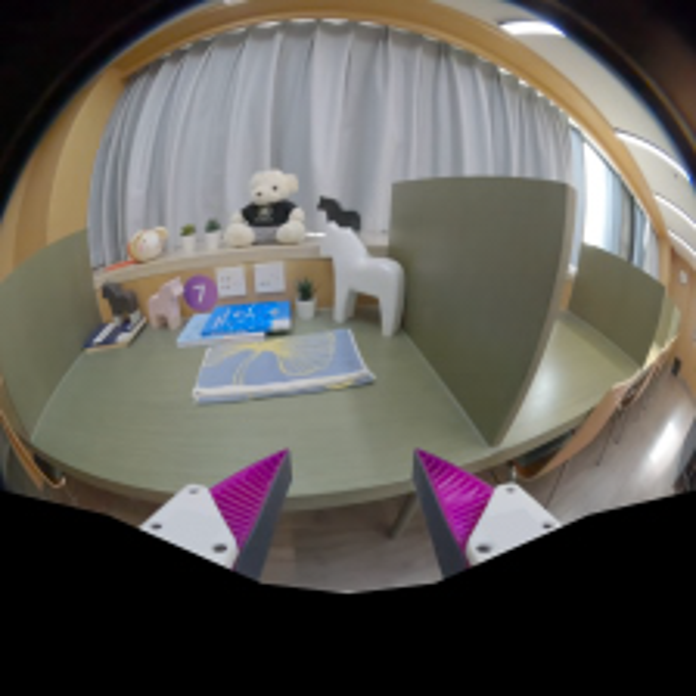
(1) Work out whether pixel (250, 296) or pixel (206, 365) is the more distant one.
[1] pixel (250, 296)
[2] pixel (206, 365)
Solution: 1
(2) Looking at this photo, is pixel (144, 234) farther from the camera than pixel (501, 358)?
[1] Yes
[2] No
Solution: 1
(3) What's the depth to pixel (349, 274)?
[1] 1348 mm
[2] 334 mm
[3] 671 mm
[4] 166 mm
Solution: 3
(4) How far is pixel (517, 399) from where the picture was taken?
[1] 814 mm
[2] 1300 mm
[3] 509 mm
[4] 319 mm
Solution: 4
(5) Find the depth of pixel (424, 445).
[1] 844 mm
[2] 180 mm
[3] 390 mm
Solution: 3
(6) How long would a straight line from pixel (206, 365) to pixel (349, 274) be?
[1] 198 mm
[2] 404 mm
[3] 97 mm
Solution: 2
